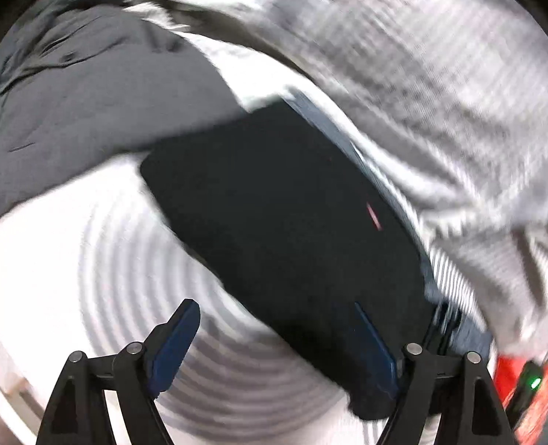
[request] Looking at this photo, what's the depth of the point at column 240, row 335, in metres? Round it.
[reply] The point at column 240, row 335 sits about 0.15 metres away.
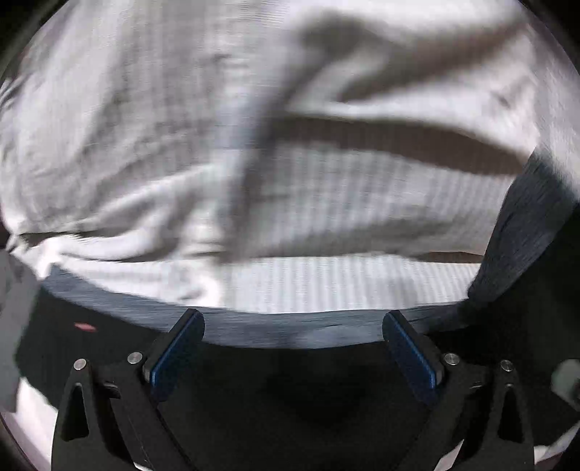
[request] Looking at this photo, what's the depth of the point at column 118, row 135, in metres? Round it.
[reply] The point at column 118, row 135 sits about 0.14 metres away.
